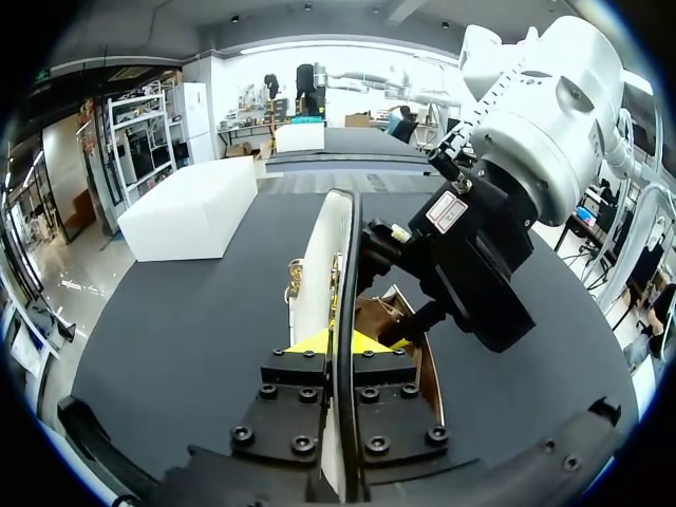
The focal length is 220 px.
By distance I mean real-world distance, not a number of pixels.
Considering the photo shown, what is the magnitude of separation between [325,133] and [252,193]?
1710 millimetres

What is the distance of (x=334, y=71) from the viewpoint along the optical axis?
1150mm

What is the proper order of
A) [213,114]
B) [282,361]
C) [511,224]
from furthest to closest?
[213,114], [511,224], [282,361]

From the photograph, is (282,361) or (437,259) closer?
(282,361)

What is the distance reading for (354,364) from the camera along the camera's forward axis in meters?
0.079

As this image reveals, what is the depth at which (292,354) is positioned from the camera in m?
0.086

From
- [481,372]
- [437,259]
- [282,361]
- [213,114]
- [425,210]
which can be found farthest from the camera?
[213,114]

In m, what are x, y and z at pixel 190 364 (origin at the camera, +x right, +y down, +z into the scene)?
(-0.230, 0.177, 0.261)

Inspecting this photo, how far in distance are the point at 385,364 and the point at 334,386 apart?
0.022 meters

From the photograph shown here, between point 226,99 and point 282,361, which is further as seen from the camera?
point 226,99

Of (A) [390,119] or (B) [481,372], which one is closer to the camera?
(B) [481,372]

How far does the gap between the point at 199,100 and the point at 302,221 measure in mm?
4906

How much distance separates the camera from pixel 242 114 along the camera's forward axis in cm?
422.0

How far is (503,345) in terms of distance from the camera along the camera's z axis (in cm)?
9.3

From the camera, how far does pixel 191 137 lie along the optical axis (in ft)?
10.760

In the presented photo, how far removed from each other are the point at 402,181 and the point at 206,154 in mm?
4714

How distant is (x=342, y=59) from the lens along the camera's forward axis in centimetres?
107.5

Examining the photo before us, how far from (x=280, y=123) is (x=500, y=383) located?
213.24 inches

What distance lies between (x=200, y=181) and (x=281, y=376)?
597 millimetres

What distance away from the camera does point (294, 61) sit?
140.02 inches

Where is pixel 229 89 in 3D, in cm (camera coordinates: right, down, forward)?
(-251.0, -378.1, 372.1)

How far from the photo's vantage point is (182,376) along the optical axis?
242 millimetres

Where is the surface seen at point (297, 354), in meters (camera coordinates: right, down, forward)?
(-0.017, 0.043, 0.086)
